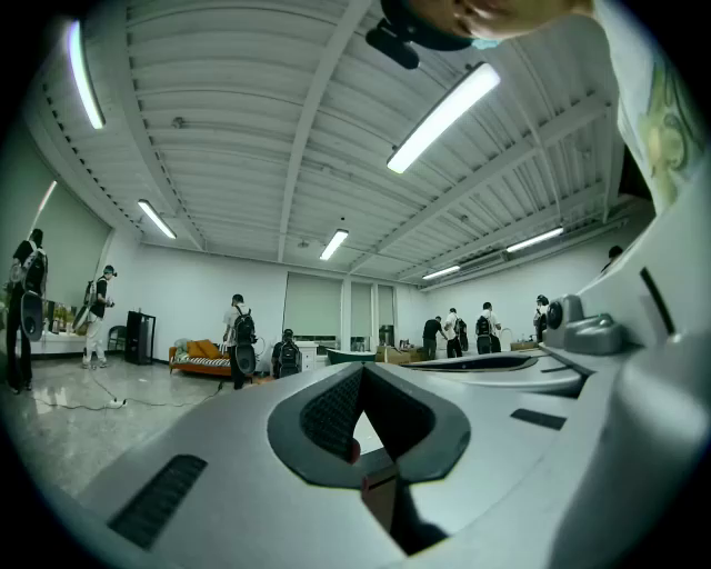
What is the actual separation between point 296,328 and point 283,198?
9.425 feet

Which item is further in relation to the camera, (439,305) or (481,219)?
(439,305)

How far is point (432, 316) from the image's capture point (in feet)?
16.804

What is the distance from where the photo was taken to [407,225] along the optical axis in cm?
260.8

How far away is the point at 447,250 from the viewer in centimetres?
355.2

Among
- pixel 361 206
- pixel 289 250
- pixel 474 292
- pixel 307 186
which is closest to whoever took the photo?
pixel 307 186

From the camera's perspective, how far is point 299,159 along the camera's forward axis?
1.367 metres

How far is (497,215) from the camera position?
2172mm

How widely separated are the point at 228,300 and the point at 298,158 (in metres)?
3.292

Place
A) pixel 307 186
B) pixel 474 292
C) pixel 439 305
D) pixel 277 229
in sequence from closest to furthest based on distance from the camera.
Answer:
pixel 307 186
pixel 277 229
pixel 474 292
pixel 439 305

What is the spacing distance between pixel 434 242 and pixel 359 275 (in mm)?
2266

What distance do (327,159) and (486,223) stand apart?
9.049 feet

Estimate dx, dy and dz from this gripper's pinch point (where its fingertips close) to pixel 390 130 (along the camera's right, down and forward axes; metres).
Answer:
(0.280, -1.445, 1.095)

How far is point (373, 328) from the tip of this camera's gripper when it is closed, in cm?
474.6

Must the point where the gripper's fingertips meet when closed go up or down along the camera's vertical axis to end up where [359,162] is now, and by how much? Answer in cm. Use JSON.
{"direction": "up", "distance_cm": 134.4}

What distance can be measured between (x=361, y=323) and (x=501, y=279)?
3854mm

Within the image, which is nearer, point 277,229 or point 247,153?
point 247,153

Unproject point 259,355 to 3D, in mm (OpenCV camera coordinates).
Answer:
(-2135, 1556, 3129)

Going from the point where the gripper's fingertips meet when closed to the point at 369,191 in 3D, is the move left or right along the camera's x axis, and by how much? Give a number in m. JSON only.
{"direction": "right", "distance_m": 0.127}

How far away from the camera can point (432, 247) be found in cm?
342.6

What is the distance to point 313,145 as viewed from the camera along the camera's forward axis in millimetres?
1347

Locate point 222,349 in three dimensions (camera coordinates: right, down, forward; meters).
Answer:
(-2.806, 1.380, 2.763)

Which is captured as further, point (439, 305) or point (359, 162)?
point (439, 305)

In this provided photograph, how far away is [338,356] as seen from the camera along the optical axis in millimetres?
3386

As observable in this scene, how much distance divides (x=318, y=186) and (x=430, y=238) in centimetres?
225.9

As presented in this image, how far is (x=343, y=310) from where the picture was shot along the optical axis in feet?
14.402

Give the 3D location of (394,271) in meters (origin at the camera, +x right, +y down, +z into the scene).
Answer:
(1.066, -0.327, 4.886)
